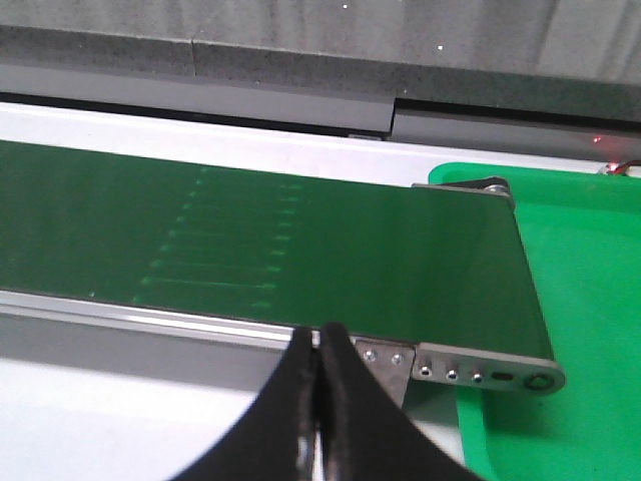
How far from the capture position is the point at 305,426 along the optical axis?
7.5cm

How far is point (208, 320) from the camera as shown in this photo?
11.04 inches

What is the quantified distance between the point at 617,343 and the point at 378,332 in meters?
0.205

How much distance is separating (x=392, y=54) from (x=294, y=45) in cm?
10.3

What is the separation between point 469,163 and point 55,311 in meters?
0.372

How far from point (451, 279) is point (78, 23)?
1.596ft

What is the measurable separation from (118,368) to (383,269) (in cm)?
18.5

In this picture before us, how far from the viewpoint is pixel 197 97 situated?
56.4 cm

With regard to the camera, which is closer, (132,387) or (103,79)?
(132,387)

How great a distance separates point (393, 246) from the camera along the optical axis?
1.092 feet

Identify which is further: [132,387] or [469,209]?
[469,209]

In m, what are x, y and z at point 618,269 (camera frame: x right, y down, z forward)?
(0.256, 0.034, 0.423)

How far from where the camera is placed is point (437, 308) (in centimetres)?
29.2

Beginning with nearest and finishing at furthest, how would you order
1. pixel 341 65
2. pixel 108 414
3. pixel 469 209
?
pixel 108 414 → pixel 469 209 → pixel 341 65

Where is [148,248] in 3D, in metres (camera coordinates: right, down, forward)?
(-0.109, 0.012, 0.320)

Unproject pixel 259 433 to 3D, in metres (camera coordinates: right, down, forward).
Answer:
(-0.008, 0.029, 0.071)

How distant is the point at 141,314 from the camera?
0.284 m

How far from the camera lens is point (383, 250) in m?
0.329

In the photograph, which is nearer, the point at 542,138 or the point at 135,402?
the point at 135,402

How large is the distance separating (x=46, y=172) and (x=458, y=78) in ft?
1.272

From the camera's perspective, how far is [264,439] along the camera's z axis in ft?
0.229

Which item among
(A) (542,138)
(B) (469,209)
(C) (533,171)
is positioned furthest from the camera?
(A) (542,138)

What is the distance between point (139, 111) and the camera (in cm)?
58.9
